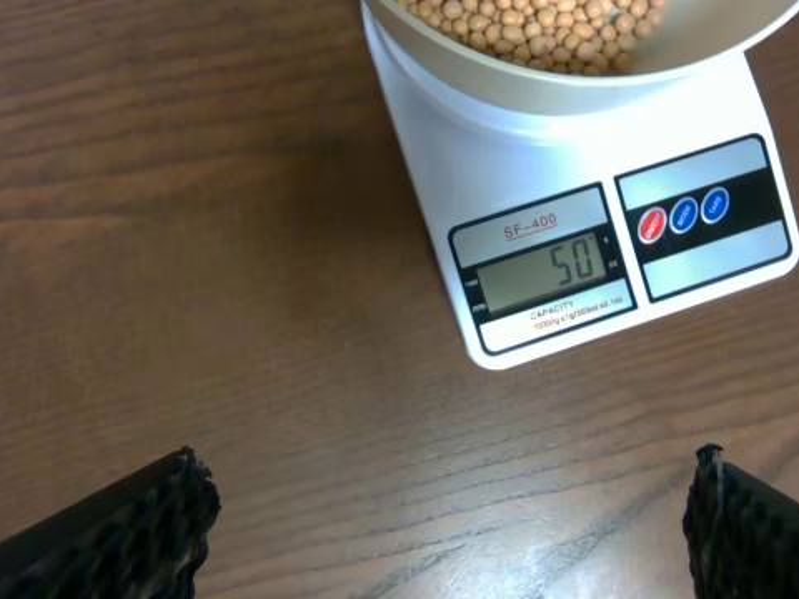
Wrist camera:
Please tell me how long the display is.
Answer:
about 5.1 centimeters
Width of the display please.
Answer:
about 2.0 centimeters
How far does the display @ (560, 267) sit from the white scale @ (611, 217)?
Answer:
about 3.0 centimeters
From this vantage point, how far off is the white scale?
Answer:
about 22.4 centimeters
